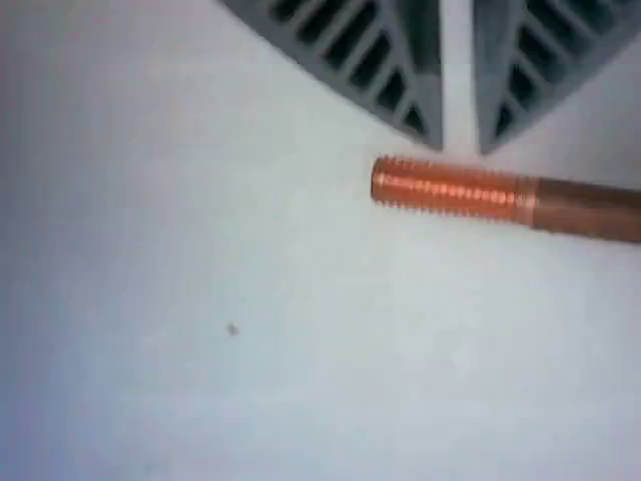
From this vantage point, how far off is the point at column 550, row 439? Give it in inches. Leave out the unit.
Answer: 6.2
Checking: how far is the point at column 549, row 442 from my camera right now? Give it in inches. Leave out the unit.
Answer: 6.2
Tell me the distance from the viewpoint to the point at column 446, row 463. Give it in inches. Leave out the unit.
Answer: 6.1
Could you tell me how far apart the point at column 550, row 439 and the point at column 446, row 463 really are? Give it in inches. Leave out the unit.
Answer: 1.5
